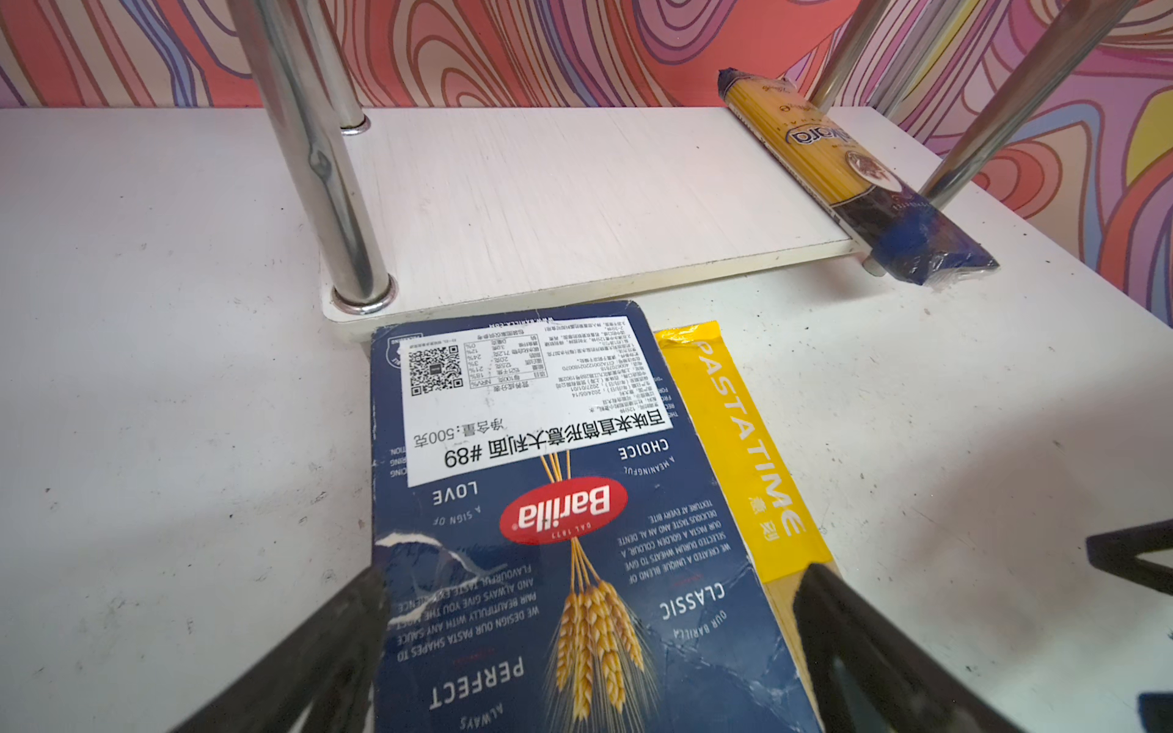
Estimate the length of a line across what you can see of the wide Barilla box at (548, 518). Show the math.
Physical span ≈ 13.9 cm
Edge pixels: (373, 520), (732, 517)
Span in pixels = √((732 − 373)² + (520 − 517)²) = 359 px
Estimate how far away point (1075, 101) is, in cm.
52.2
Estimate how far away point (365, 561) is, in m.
0.20
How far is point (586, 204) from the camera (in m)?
0.29
